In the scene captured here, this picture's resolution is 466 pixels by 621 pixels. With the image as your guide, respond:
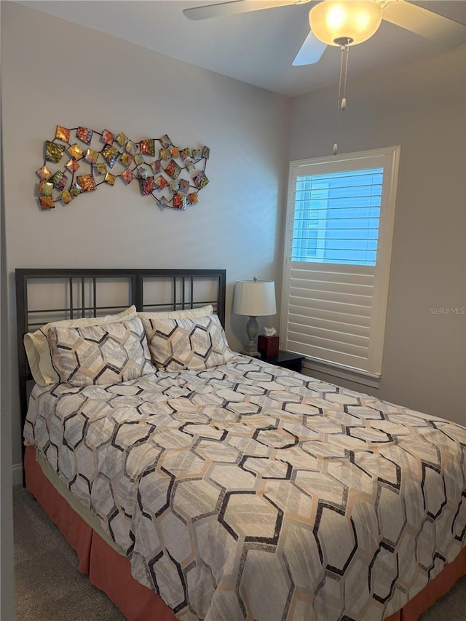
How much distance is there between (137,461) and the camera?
1777 mm

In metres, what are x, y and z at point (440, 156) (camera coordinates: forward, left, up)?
(2.96, -1.37, 1.02)

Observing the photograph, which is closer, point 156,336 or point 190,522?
point 190,522

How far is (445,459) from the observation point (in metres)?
1.92

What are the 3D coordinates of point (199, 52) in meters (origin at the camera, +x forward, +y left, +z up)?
(3.03, 0.23, 1.74)

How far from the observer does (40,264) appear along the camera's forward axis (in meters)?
2.75

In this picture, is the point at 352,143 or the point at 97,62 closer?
the point at 97,62

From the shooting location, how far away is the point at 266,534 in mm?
1366

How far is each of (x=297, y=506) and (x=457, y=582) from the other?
125cm

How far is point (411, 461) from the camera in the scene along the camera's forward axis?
1809 millimetres

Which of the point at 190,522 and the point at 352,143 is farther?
the point at 352,143

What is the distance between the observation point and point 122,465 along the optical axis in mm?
1816

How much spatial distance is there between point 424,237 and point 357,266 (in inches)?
21.5

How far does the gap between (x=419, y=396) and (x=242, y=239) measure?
1840 millimetres

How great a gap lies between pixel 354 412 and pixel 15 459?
2051 millimetres

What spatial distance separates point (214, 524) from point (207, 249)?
245cm

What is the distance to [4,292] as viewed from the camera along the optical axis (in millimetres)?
372

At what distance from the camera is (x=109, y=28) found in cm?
274

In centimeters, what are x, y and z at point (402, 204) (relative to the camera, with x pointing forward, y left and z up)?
(318, -120, 75)

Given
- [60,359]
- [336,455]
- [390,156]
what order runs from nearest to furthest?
[336,455] < [60,359] < [390,156]

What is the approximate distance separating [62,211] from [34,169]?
0.29 m

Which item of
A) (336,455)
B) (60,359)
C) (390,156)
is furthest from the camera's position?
(390,156)

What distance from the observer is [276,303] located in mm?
4129
